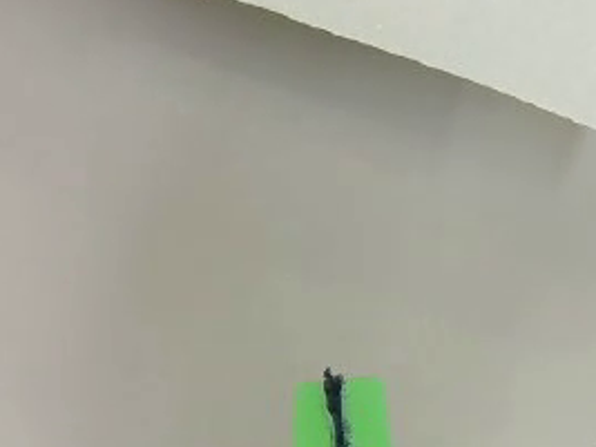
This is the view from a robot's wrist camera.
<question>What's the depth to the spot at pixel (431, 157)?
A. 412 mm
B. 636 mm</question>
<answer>A. 412 mm</answer>
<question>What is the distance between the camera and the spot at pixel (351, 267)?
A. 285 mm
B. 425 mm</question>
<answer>B. 425 mm</answer>
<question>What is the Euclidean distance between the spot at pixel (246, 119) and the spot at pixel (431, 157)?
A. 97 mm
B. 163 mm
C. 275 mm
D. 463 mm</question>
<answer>A. 97 mm</answer>
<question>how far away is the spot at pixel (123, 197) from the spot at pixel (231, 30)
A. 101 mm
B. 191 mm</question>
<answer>A. 101 mm</answer>
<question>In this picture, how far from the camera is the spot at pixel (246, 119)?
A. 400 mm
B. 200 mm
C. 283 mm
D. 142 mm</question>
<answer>A. 400 mm</answer>
